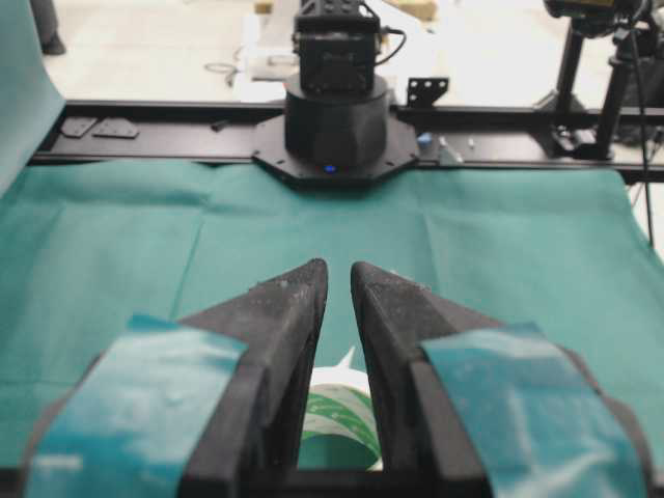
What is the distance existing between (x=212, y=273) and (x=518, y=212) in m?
0.339

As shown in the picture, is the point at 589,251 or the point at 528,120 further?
the point at 528,120

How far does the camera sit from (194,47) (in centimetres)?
348.3

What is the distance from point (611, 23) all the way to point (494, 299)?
30.1 centimetres

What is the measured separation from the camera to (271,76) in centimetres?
306.2

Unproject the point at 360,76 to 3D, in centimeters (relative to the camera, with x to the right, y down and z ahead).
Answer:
(4.5, -18.9, 74.1)

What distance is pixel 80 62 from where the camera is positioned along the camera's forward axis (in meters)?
3.262

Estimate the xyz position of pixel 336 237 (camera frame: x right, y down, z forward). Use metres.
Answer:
(0.017, -0.008, 0.692)

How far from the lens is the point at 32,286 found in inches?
24.76

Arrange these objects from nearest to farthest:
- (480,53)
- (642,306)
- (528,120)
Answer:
(642,306)
(528,120)
(480,53)

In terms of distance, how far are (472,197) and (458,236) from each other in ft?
0.241

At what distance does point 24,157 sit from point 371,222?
1.411ft

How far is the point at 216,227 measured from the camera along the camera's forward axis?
70.5 centimetres

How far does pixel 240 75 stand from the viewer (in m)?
3.166

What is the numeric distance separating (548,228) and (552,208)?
39 millimetres

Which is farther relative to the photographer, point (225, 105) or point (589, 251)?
point (225, 105)

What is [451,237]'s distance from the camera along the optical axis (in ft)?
2.265

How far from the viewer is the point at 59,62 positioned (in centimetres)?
325.7

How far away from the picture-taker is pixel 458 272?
0.645 meters

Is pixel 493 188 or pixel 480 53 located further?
pixel 480 53

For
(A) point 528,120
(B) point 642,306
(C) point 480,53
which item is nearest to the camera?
(B) point 642,306

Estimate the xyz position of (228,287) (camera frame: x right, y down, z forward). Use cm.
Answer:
(-8.8, 4.1, 63.2)

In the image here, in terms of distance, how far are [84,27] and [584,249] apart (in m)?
3.660
